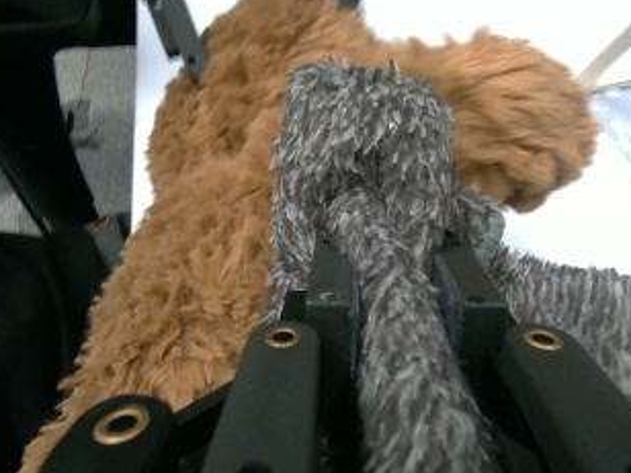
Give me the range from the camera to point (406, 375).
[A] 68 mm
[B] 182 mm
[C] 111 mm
[A] 68 mm
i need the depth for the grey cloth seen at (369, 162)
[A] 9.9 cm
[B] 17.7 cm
[A] 9.9 cm
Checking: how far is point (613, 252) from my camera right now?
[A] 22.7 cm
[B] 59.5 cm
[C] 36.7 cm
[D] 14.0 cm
[A] 22.7 cm
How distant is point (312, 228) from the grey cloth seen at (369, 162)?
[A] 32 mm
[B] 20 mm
[B] 20 mm
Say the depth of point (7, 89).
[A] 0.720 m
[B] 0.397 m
[B] 0.397 m
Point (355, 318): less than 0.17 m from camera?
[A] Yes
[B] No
[A] Yes
